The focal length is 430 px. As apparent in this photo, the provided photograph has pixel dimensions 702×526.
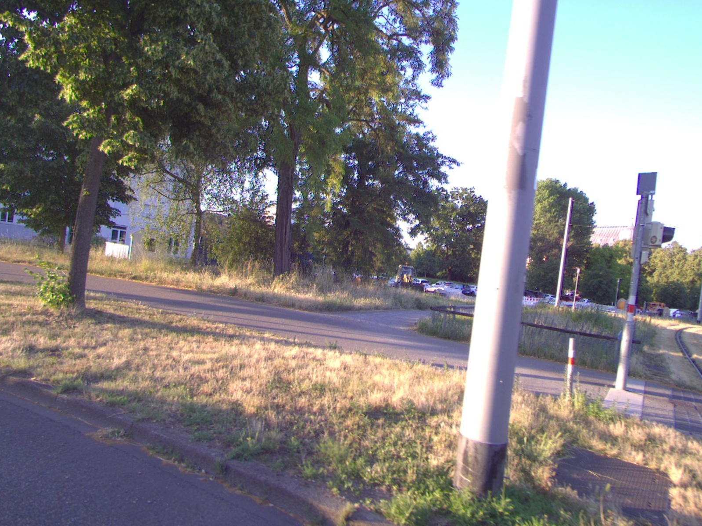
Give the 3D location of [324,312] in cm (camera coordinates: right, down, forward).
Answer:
(-82, 148, 1344)

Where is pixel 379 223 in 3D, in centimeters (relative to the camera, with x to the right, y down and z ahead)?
(169, -221, 2535)

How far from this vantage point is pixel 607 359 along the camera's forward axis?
31.8ft

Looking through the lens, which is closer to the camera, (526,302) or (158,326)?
(526,302)

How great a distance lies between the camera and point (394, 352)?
8.74 metres

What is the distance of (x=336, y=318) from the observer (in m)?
12.8

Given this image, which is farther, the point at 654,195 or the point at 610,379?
the point at 610,379

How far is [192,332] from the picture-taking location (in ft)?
26.6

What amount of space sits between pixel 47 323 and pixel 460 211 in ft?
207

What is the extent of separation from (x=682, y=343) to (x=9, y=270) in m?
28.9

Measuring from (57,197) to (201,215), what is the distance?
766 cm

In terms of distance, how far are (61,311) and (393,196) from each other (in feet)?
54.7

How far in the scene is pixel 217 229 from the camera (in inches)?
1004

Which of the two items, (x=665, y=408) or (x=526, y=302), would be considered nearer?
(x=526, y=302)

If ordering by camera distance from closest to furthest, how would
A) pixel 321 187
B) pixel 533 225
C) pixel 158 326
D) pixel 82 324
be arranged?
pixel 533 225, pixel 82 324, pixel 158 326, pixel 321 187

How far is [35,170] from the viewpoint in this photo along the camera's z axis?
1758cm

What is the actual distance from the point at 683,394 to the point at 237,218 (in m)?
20.7

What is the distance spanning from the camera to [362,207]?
74.0 feet

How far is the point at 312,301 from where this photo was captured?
1373 cm

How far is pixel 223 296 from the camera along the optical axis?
14.2 m

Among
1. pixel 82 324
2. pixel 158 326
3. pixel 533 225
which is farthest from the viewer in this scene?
pixel 158 326

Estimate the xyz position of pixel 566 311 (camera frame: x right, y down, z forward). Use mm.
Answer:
(11021, 2411, 21636)

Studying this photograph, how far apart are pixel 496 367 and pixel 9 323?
8219mm
